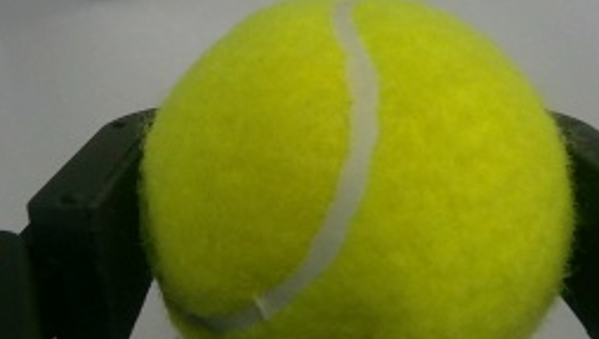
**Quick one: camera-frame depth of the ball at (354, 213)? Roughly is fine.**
The distance from the camera to the ball at (354, 213) is 0.06 meters.

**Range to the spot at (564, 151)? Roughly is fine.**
The range from the camera to the spot at (564, 151) is 0.08 meters.

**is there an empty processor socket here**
no

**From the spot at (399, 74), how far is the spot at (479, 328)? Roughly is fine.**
A straight line from the spot at (399, 74) to the spot at (479, 328) would be 0.03 meters long.

